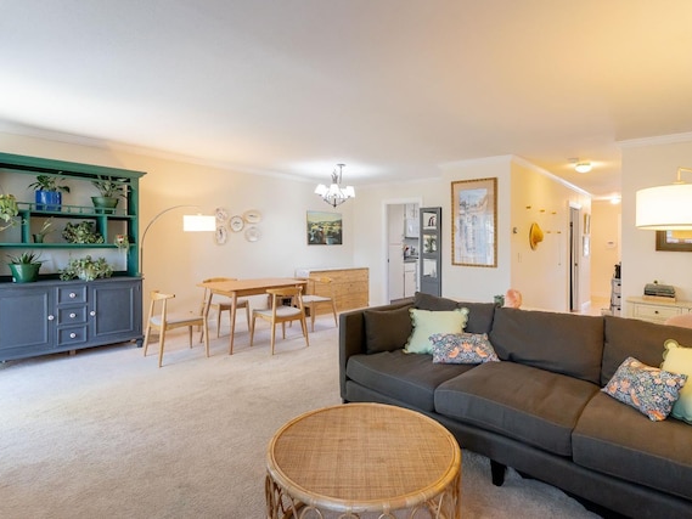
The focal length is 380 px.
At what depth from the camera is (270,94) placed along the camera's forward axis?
3.01m

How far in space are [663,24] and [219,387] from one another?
3905mm

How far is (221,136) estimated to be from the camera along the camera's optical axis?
14.0 feet

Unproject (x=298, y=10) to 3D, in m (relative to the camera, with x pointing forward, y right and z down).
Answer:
(1.91, -0.24, -1.25)

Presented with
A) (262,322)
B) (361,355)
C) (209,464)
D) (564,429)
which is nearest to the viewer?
(564,429)

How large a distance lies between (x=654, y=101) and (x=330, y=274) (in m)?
4.93

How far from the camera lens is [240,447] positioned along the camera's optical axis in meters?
2.37

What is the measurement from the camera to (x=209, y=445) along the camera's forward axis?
240 centimetres

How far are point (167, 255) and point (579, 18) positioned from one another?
5.04 metres

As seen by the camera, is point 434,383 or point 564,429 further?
point 434,383

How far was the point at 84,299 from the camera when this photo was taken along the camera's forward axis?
4148 millimetres

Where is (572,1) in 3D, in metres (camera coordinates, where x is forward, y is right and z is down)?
(1.81, 1.09, -1.23)

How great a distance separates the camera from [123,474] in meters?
2.10

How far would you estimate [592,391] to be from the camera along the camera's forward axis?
210cm

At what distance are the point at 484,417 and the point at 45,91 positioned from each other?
155 inches

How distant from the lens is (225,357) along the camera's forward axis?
4.20m

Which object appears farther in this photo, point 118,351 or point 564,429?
point 118,351

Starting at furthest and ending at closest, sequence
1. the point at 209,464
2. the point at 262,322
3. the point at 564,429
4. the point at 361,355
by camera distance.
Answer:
the point at 262,322 > the point at 361,355 > the point at 209,464 > the point at 564,429

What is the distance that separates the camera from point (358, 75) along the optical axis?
2646 millimetres

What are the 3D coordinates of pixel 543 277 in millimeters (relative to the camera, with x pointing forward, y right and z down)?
(5940, 3099, 287)

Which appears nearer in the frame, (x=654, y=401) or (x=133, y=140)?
(x=654, y=401)

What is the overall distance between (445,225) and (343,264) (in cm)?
252

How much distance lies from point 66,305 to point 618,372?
15.9ft
